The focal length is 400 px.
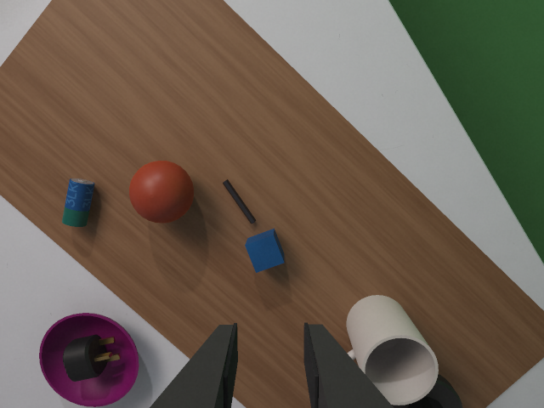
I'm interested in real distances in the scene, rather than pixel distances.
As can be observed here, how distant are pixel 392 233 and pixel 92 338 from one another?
1.207ft

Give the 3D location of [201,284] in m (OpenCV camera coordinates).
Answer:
(-0.083, 0.096, 0.479)

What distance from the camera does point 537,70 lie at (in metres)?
0.69

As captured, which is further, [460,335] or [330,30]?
[460,335]

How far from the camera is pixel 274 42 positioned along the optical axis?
1.429 ft

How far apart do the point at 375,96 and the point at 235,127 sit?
15.7cm

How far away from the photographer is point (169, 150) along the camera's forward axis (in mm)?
456

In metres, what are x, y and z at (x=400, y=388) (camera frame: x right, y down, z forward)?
(0.130, 0.186, 0.406)

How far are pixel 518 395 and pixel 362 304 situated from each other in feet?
0.76

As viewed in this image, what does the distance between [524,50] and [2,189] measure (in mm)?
818

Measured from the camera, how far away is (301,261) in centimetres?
47.0

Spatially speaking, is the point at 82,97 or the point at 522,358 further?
the point at 522,358

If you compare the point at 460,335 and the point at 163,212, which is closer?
the point at 163,212

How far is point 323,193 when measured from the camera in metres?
0.46

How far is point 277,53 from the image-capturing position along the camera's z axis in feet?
1.43

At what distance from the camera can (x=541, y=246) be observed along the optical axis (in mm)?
1091

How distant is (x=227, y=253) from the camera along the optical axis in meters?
0.47

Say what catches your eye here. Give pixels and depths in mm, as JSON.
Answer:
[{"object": "battery", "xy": [77, 202], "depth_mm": 443}, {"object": "mug", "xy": [393, 359], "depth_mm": 457}, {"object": "ball", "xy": [161, 191], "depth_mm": 397}, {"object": "bowl", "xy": [113, 372], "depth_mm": 497}, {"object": "plug", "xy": [87, 357], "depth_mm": 450}, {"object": "cube", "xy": [264, 250], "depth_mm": 435}]
